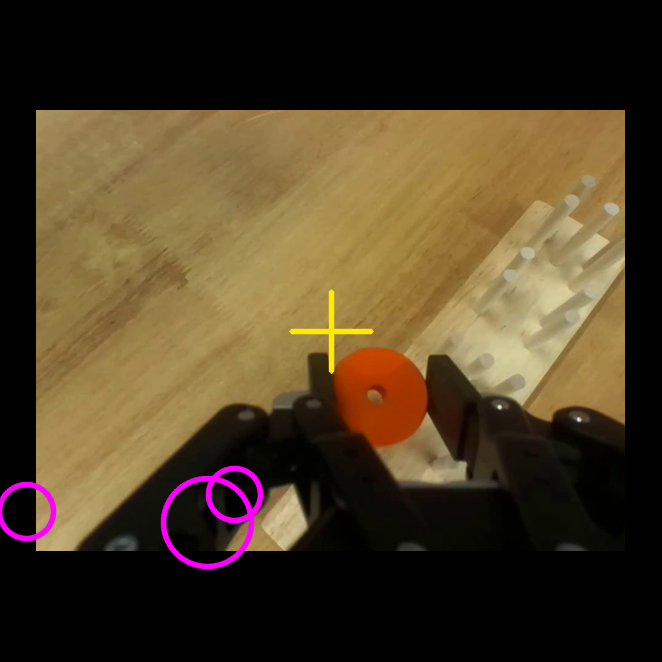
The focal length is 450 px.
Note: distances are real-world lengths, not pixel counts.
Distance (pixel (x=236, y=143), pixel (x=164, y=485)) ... 23.3 cm.
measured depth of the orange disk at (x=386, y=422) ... 16.7 cm.
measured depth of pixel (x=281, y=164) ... 26.6 cm.
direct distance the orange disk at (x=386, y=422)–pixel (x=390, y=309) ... 8.1 cm.
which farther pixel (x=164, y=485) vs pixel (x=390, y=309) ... Pixel (x=390, y=309).
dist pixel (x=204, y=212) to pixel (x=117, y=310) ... 7.3 cm.
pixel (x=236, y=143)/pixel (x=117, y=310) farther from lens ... Pixel (x=236, y=143).
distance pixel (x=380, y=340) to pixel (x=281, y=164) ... 12.3 cm.
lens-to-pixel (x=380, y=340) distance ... 22.8 cm.
